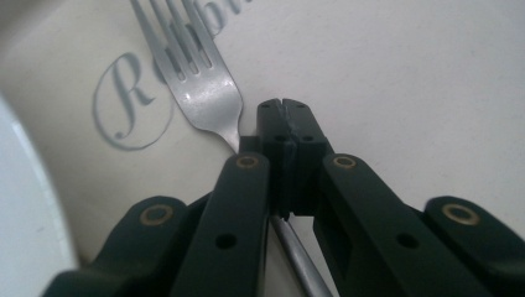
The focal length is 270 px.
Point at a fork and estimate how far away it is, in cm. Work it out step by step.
Position in the image: (193, 71)
Opposite edges: (167, 84), (221, 56)
Apparent size = sqrt((221 - 167)**2 + (84 - 56)**2) = 61 px
Actual size ~ 2.4 cm
Distance from the camera = focal length * actual size / apparent size = 270 * 2.4 / 61 = 10.6 cm
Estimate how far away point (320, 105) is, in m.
0.115
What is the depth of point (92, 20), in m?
0.103
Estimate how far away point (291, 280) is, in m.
0.100
